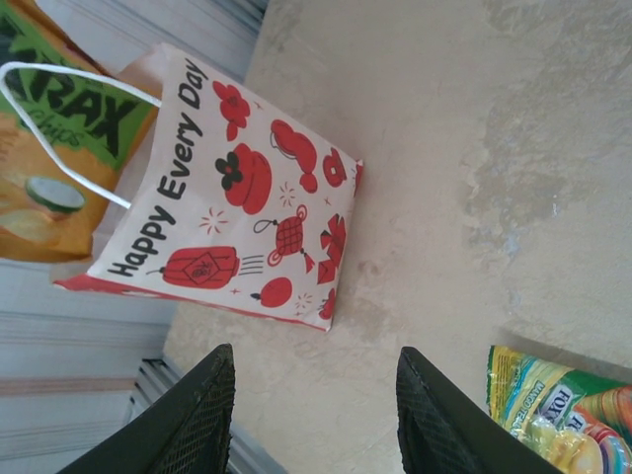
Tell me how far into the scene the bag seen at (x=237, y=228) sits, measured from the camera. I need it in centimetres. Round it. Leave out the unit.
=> 31
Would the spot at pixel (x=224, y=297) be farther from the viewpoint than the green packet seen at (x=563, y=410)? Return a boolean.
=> True
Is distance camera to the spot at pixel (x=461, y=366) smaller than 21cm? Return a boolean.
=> False
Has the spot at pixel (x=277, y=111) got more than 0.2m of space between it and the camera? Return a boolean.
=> True
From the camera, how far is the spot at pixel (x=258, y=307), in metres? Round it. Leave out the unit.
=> 0.37
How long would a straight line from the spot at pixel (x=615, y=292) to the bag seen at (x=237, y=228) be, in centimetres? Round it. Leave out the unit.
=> 28
